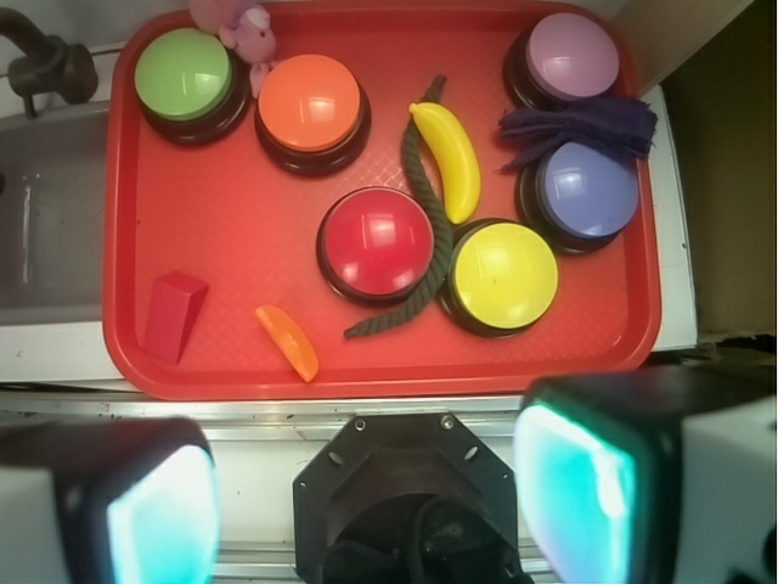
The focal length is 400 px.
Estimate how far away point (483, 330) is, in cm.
27.8
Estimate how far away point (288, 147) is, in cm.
27.6
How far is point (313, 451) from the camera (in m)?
0.29
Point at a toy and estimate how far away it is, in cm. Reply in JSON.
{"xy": [446, 159], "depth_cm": 28.2}
